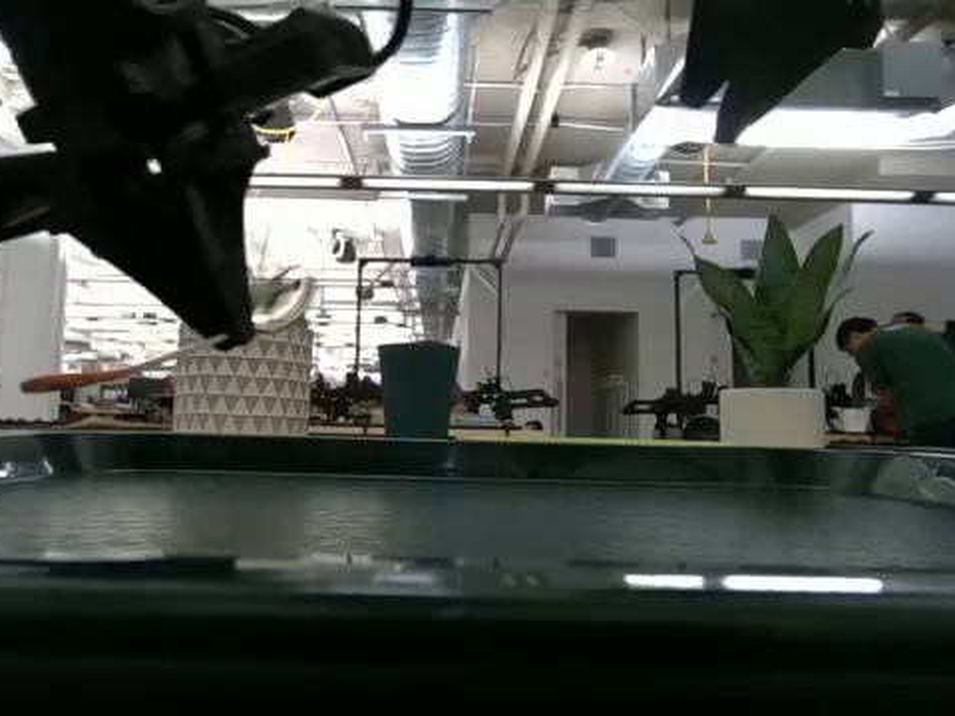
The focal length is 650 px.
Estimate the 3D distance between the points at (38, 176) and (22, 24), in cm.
5.1
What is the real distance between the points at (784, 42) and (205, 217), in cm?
28.5
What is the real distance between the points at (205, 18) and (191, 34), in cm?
2.6
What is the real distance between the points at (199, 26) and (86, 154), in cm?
6.7
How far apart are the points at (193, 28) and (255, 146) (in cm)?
5.0
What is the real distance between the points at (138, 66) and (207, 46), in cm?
3.3
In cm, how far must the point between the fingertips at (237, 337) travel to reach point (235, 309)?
1.5
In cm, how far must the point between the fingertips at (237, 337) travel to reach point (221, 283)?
2.9
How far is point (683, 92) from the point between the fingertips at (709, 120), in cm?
3.0
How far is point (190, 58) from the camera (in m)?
0.252
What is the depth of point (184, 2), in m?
0.252
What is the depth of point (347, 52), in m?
0.207
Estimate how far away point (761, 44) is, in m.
0.322
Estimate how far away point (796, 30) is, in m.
0.314
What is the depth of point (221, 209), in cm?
25.9
